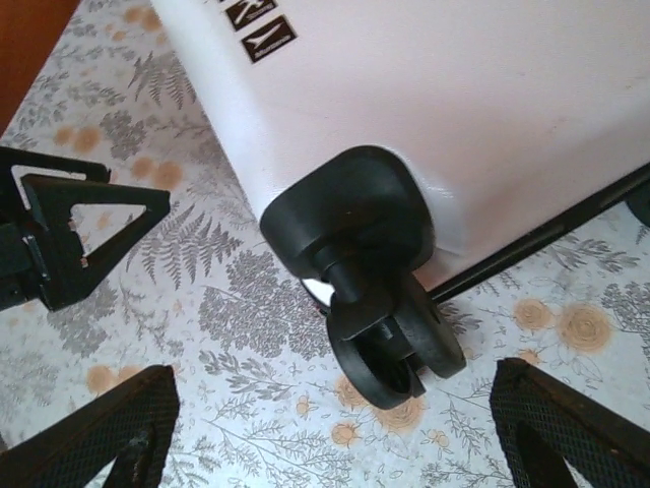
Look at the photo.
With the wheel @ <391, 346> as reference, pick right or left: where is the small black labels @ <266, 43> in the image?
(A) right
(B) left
(B) left
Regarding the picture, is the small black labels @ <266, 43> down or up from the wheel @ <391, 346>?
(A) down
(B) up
(B) up
